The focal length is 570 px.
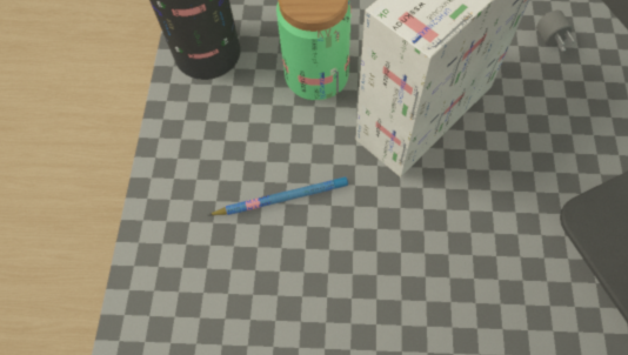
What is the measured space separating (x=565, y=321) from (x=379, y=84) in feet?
0.916

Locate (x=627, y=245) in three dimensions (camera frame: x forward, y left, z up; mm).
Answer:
(540, -303, -65)

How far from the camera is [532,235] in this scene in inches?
21.94

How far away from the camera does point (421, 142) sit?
55.7 centimetres

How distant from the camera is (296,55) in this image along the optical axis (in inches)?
22.05

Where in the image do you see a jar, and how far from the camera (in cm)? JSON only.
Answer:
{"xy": [314, 33], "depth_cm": 52.7}

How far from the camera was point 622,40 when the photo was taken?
653 mm

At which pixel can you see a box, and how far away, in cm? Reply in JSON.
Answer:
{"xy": [443, 35], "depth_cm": 41.2}

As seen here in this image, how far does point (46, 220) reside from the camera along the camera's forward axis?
144.1cm

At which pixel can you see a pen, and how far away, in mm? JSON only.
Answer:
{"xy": [281, 196], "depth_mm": 573}

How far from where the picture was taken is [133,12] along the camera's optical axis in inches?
67.38

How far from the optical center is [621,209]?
555 millimetres

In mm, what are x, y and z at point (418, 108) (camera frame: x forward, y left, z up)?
(467, -86, 57)

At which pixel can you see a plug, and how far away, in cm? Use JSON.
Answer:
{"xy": [555, 29], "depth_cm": 62.5}

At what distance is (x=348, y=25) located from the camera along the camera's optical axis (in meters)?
0.545

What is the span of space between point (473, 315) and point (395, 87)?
0.225 m
